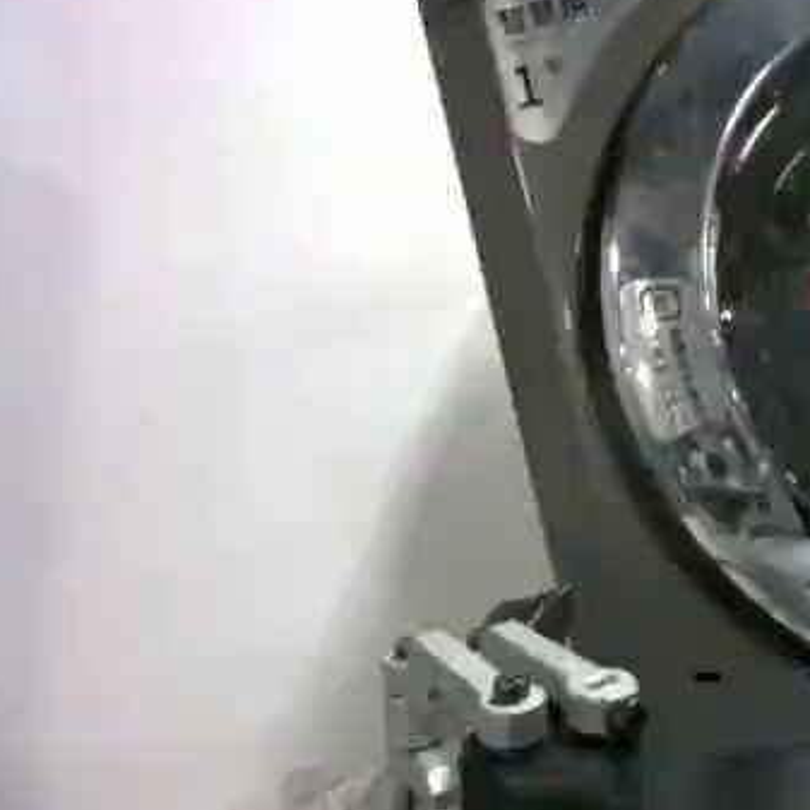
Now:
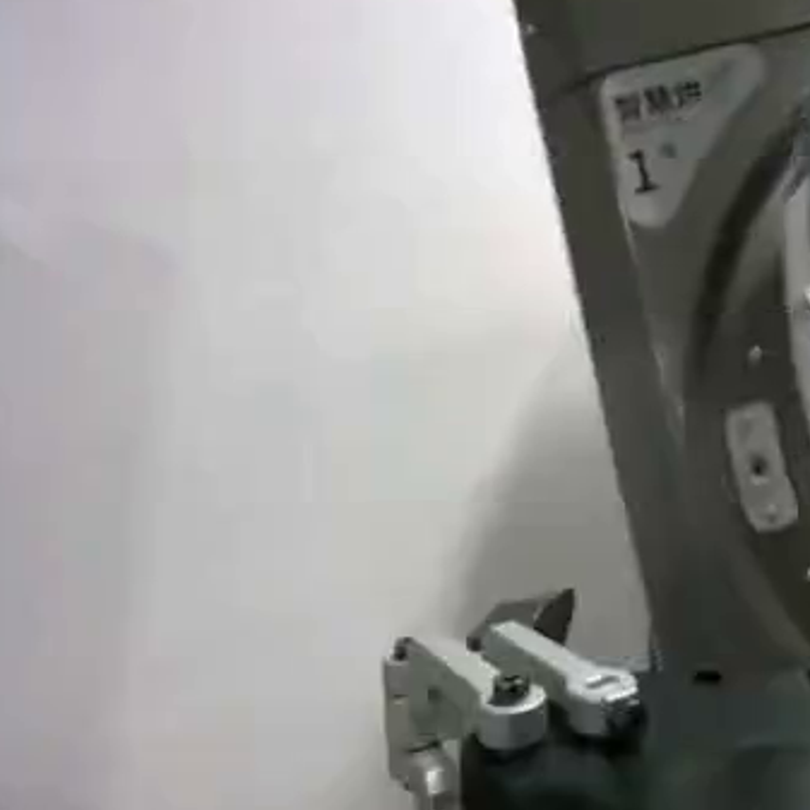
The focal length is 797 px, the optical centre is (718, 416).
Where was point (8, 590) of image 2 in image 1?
out of view
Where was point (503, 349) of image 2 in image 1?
[432, 292]
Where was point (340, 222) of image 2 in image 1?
[258, 163]
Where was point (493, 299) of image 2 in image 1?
[421, 241]
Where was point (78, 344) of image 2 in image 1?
out of view
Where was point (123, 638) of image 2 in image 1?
[46, 589]
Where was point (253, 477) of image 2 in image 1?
[177, 424]
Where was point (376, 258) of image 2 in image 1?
[298, 200]
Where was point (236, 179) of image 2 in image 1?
[146, 117]
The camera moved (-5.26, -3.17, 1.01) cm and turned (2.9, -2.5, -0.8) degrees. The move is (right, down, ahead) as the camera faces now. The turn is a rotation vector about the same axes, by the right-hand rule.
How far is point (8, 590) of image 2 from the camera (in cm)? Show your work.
Same point in image 1: out of view, so can't triangulate
Estimated depth: about 118.7 cm
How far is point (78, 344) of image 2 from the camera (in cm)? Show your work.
Same point in image 1: out of view, so can't triangulate
Estimated depth: about 127.6 cm
